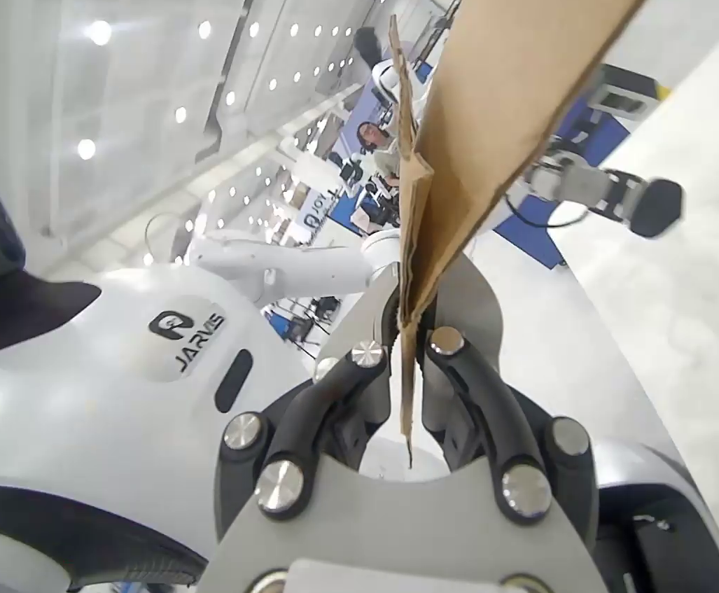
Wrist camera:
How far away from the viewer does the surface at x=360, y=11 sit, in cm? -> Around 591.1 cm.
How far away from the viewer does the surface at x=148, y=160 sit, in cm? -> Around 460.2 cm.
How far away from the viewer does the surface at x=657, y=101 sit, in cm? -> Around 26.8 cm.
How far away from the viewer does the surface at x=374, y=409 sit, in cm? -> Around 9.4 cm.
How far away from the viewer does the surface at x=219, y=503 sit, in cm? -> Around 7.0 cm.
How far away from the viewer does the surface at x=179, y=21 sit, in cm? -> Around 370.8 cm.
